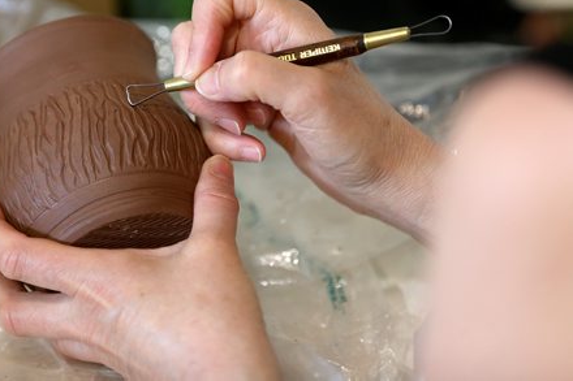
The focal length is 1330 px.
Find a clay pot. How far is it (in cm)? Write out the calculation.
Pixel: (86, 137)
Edge pixels: (16, 38), (162, 243)
Span in pixels = sqrt((162 - 16)^2 + (243 - 38)^2) = 252 px
Real span ≈ 10.8 cm
Distance from the camera = focal length * real span / span in pixels = 1330 * 10.8 / 252 = 57.0 cm
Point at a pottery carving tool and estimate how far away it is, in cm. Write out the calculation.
Pixel: (310, 55)
Edge pixels: (128, 96), (451, 21)
Span in pixels = sqrt((451 - 128)^2 + (96 - 21)^2) = 332 px
Real span ≈ 14.6 cm
Distance from the camera = focal length * real span / span in pixels = 1330 * 14.6 / 332 = 58.5 cm
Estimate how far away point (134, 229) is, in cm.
56.5
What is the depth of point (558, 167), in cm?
43.5
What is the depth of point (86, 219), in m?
0.554
